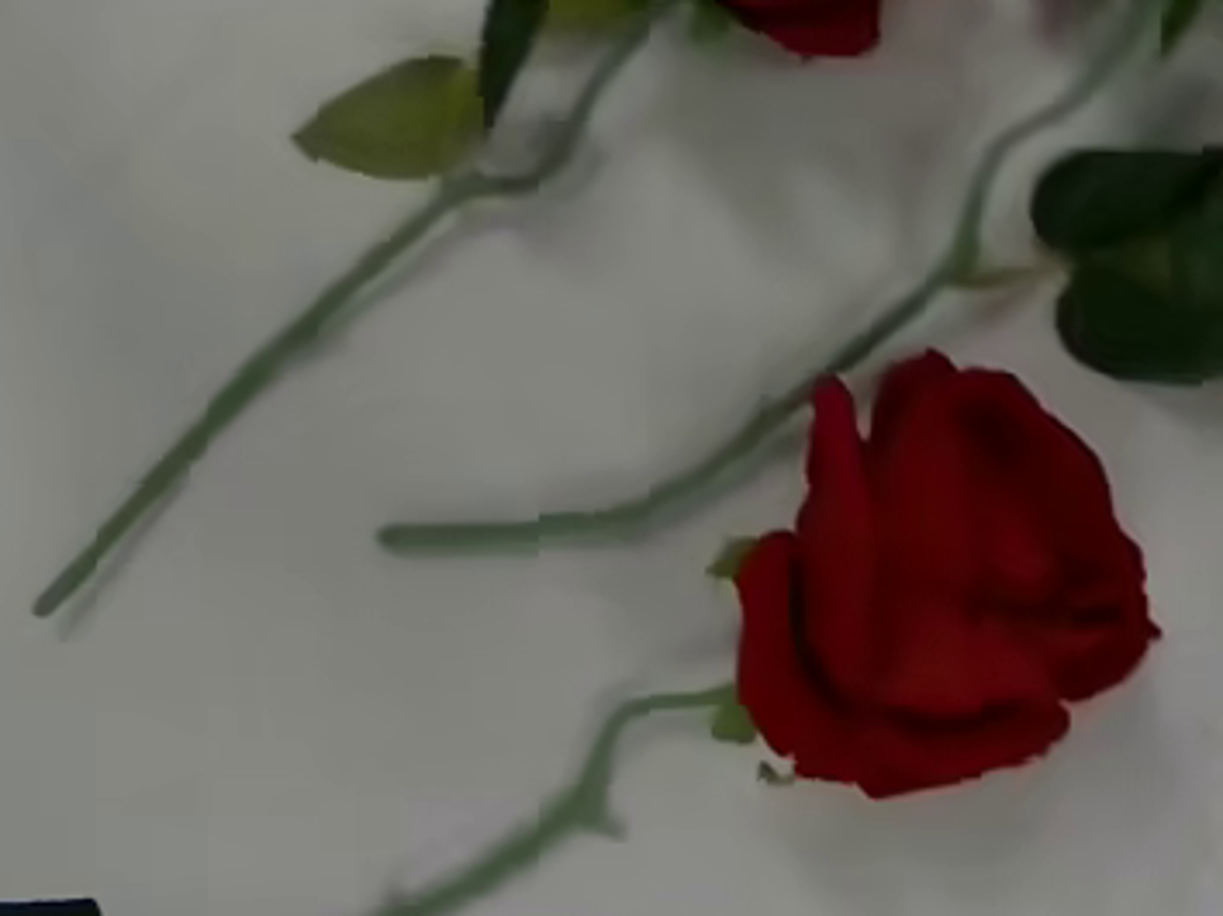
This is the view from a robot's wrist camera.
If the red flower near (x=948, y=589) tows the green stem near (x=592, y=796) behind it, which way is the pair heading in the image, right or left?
right

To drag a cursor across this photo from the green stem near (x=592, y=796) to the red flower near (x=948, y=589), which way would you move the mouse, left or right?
right

